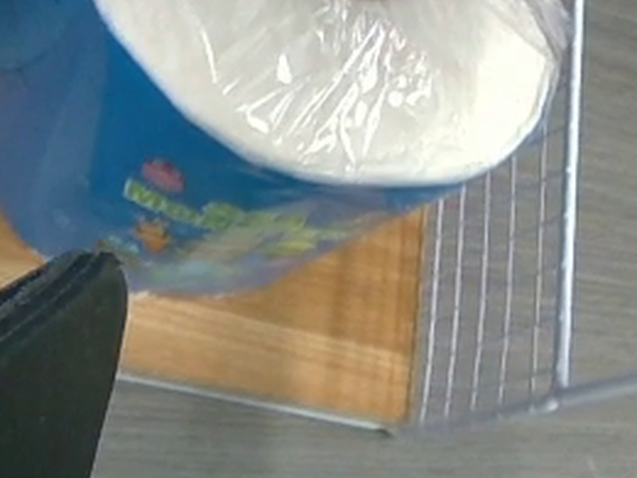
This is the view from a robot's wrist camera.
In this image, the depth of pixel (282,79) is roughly 17 centimeters.
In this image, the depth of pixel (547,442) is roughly 32 centimeters.
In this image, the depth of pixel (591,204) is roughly 36 centimeters.
